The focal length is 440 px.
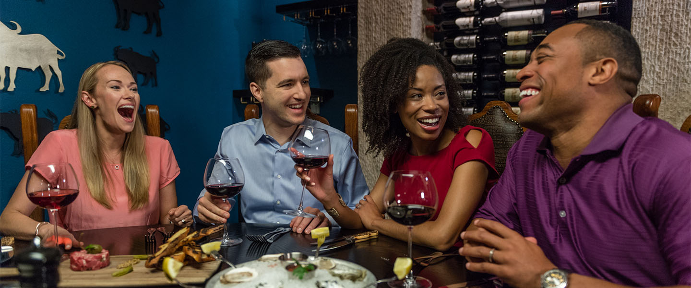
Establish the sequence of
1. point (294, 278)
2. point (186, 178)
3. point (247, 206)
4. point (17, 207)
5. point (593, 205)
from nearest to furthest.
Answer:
point (294, 278), point (593, 205), point (17, 207), point (247, 206), point (186, 178)

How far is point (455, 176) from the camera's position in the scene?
1510 mm

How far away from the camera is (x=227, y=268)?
3.70 feet

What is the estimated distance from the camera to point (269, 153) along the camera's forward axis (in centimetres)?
218

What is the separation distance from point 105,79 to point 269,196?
3.18ft

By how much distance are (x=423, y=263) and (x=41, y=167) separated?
1089mm

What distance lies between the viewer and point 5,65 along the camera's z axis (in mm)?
2713

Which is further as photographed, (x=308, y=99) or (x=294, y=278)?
(x=308, y=99)

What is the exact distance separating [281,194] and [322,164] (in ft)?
2.04

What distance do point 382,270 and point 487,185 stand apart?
711mm

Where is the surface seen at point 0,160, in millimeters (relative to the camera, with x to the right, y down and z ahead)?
(-2197, 105, 2770)

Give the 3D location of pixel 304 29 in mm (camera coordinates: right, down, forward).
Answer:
(-403, -1138, 4328)

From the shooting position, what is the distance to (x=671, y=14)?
241 cm

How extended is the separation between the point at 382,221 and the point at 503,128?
0.86m

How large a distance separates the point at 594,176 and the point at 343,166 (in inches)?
48.4

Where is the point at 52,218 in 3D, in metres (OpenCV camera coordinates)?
(-0.86, 0.22, 1.27)

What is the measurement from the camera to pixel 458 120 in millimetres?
1812

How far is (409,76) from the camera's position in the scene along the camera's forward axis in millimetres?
1701

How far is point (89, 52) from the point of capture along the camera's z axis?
3.18m

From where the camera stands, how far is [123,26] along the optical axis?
134 inches

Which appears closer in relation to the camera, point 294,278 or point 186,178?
point 294,278

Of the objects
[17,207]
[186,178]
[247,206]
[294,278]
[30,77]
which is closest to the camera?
[294,278]

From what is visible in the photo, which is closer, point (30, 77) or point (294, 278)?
point (294, 278)
